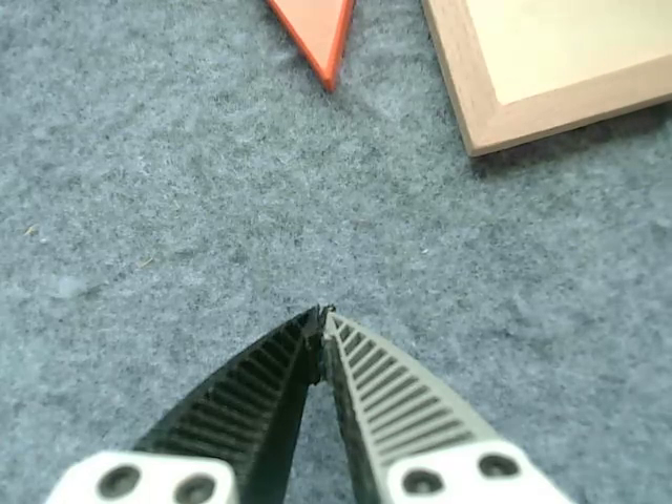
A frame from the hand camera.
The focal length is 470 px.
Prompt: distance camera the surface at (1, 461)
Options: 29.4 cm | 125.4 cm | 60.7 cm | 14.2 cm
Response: 14.2 cm

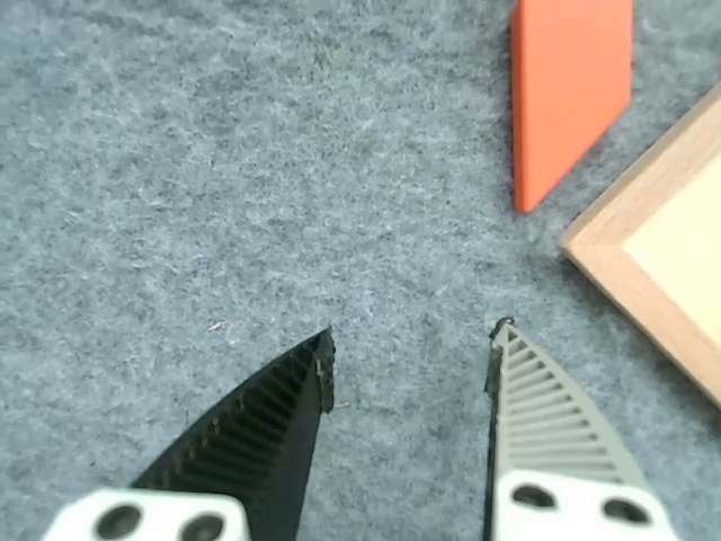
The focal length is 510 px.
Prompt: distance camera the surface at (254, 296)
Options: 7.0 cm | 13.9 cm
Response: 13.9 cm

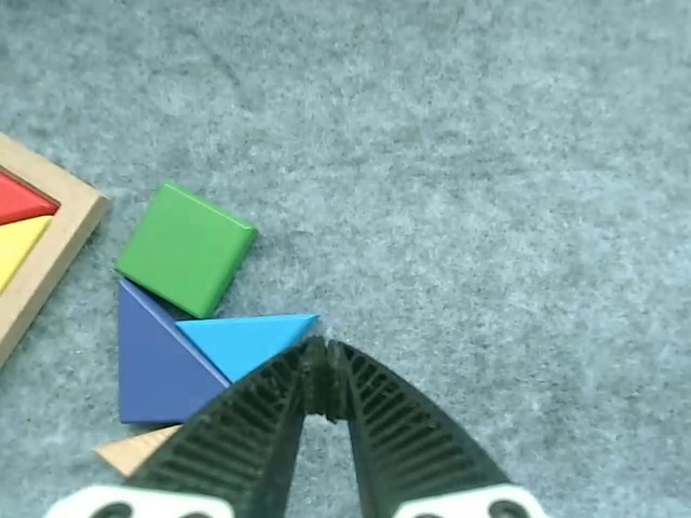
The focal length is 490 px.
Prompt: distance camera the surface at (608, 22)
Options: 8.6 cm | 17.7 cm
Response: 17.7 cm

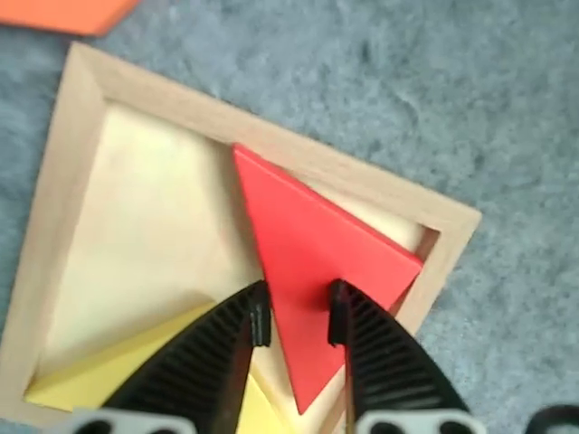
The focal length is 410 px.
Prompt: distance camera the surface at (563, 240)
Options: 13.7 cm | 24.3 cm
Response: 13.7 cm

